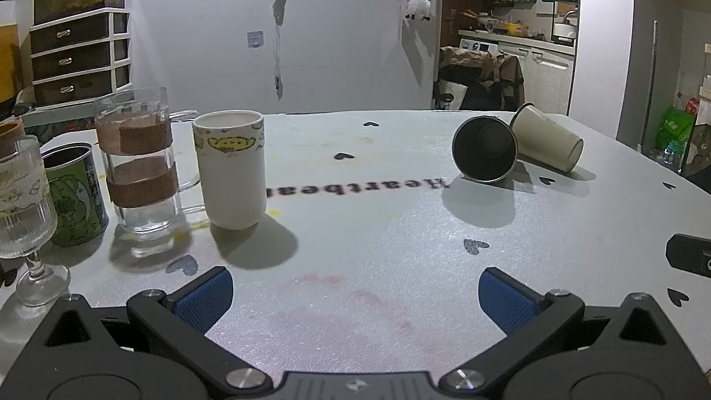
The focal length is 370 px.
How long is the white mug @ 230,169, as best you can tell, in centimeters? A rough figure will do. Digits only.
11
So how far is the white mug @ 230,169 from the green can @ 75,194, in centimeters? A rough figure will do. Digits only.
16
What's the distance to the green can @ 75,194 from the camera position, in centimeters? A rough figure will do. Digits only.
28
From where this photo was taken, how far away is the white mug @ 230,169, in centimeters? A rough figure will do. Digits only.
30
